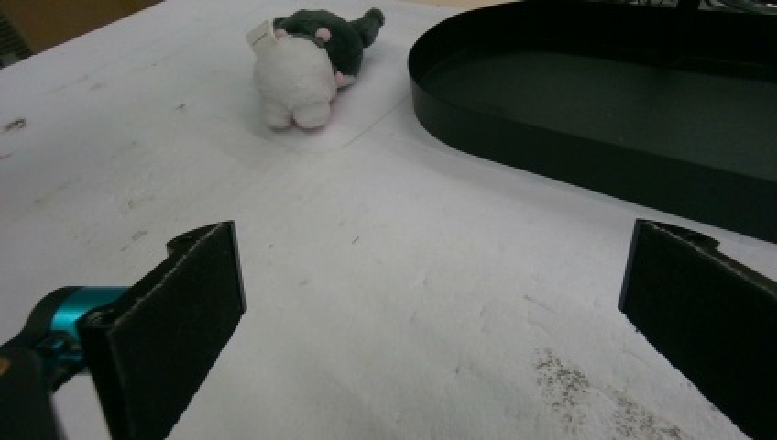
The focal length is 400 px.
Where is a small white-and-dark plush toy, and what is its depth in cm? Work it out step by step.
Location: (295, 85)
Edge pixels: (288, 36), (301, 126)
Size in the image = sqrt((301 - 288)^2 + (126 - 36)^2) = 91 px
Real size ≈ 5.5 cm
Depth = focal length * real size / size in the image = 400 * 5.5 / 91 = 24.2 cm
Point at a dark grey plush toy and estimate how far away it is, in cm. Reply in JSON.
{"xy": [343, 37], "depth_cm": 27.6}
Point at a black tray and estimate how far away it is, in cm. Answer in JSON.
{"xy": [611, 96], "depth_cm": 25.0}
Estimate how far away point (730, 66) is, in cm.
25.2
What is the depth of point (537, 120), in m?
0.244
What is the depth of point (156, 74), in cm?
37.9
